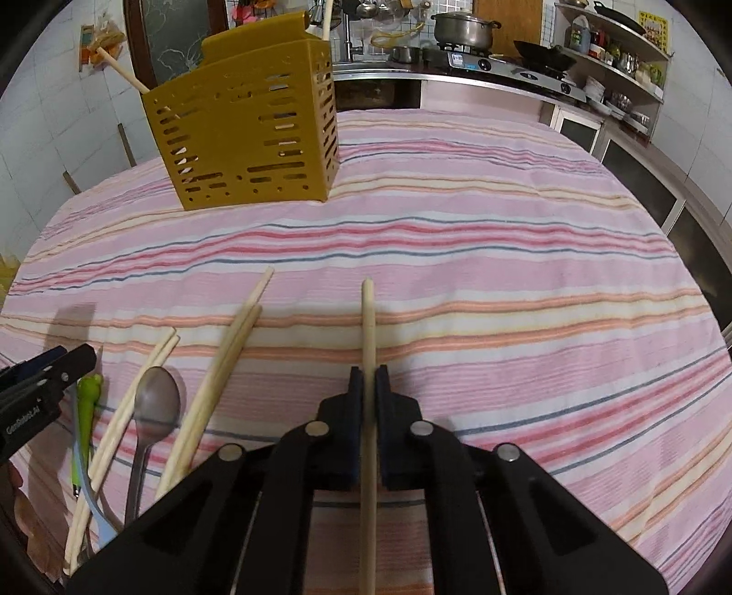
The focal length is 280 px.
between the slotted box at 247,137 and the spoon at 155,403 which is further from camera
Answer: the slotted box
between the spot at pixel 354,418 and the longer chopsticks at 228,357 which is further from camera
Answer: the longer chopsticks at 228,357
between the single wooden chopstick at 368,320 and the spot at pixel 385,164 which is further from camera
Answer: the spot at pixel 385,164
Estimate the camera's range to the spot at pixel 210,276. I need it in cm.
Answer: about 16.6 cm
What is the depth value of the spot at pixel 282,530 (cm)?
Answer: about 4.0 cm
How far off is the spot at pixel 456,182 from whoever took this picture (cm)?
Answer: about 22.0 cm
